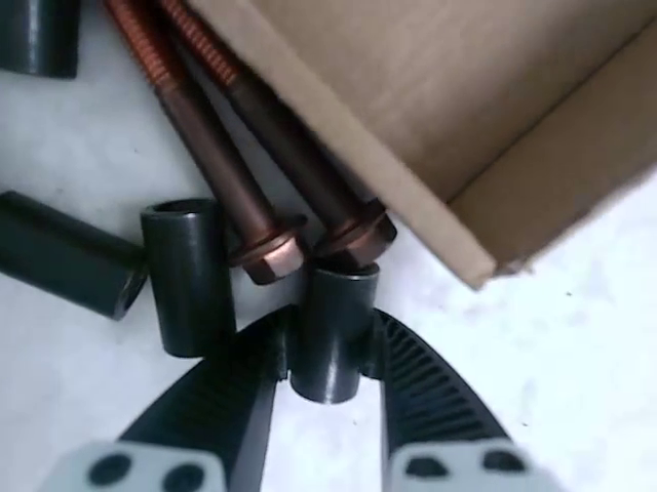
**How far does the spot at pixel (342, 239) sit from the cardboard box at (575, 155), in mm? Roughly is fine. Tell me briefly.**
Roughly 48 millimetres.

**If I'm looking through this camera, how far away is the cardboard box at (575, 155), in mm? Roughly is fine. Tell me briefly.**
Roughly 89 millimetres from the viewpoint.

**In this picture, how far from the camera is the black sleeve at (331, 360), in mm? Roughly is fine. Answer in a sentence.**
It's about 107 millimetres away.

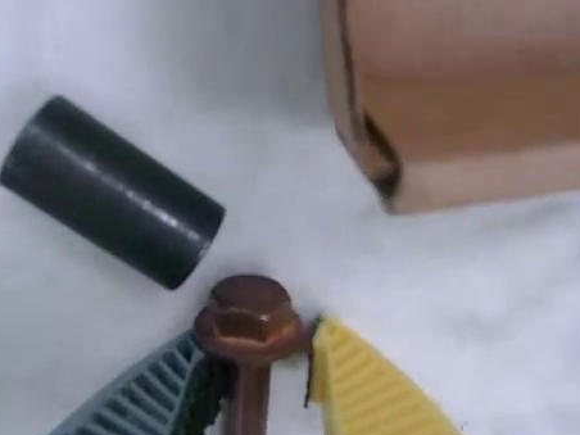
**How far does the coppery metal bolt at (247, 325) sit from the spot at pixel (377, 384), in mm? Roughly is fine. Tell me briefly.**
Roughly 26 millimetres.

**If I'm looking through this camera, how far away is the coppery metal bolt at (247, 325), in mm? Roughly is fine. Tell me briefly.**
Roughly 107 millimetres from the viewpoint.

**In this picture, how far from the camera is the spot at pixel (98, 304), in mm? Roughly is fine. Answer in a sentence.**
It's about 126 millimetres away.

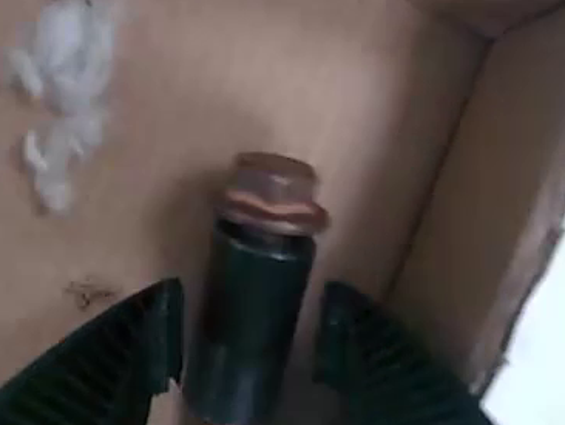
**How far does the spot at pixel (190, 329) sit from the sleeved bolt at (252, 305), in mm? Roughly is fine. Tell me briefly.**
Roughly 24 millimetres.

**If I'm looking through this camera, how far away is the sleeved bolt at (252, 305), in mm? Roughly is fine. Tell me briefly.**
Roughly 113 millimetres from the viewpoint.

**In this picture, how far from the camera is the spot at pixel (190, 329), in mm? Roughly is fine. Answer in a sentence.**
It's about 132 millimetres away.

